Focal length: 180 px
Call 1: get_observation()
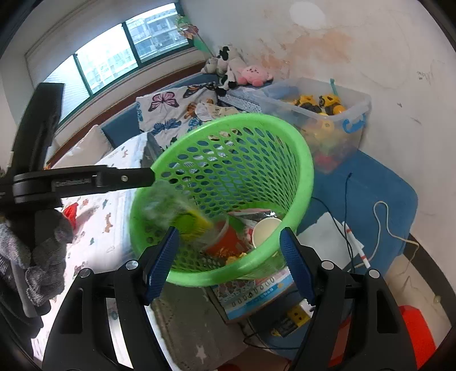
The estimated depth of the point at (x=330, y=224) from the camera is 17.3 inches.
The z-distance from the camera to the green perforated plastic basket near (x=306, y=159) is 6.6 inches.
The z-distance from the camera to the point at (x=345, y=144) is 20.4 inches.
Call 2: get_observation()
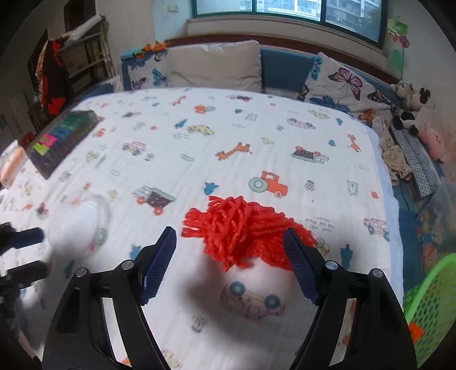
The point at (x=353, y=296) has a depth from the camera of 2.2 inches.
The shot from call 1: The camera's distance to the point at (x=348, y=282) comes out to 2.5 inches.
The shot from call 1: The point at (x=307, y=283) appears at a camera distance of 2.7 inches.
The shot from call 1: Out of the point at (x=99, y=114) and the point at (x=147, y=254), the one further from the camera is the point at (x=99, y=114).
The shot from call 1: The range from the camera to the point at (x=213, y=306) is 11.6 inches.
